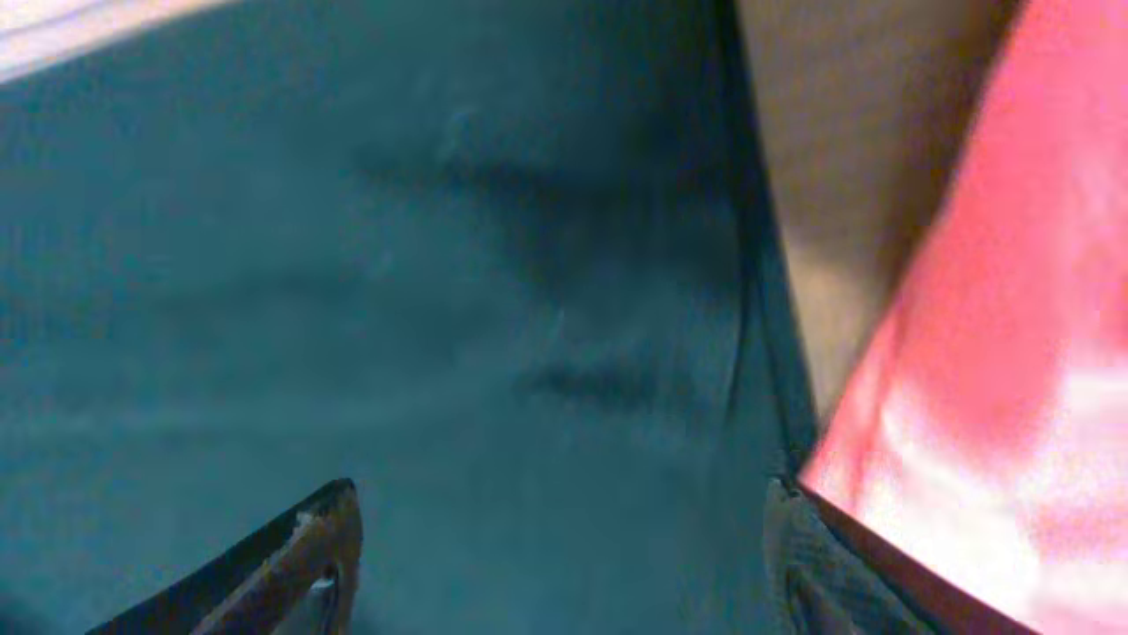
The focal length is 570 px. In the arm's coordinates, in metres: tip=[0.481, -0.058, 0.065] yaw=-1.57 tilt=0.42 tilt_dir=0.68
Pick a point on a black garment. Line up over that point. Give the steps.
Black garment: pixel (393, 263)
Spot straight below the gripper: (627, 411)
Error right in the image ≈ -0.074 m
Error up in the image ≈ 0.041 m
Image right, in the arm's axes = (cos(yaw), sin(yaw)) = (cos(-1.57), sin(-1.57)) = (0.001, -1.000)
Image up, in the arm's axes = (-sin(yaw), cos(yaw)) = (1.000, 0.001)
Move = error right · image right + error up · image up = -0.074 · (0.001, -1.000) + 0.041 · (1.000, 0.001) = (0.041, 0.074) m
Goal = tip + move = (0.481, -0.058) + (0.041, 0.074) = (0.522, 0.016) m
Length of the move = √(0.041² + 0.074²) = 0.085 m
Already lined up (within 0.02 m)? 0.085 ≥ 0.02, so no
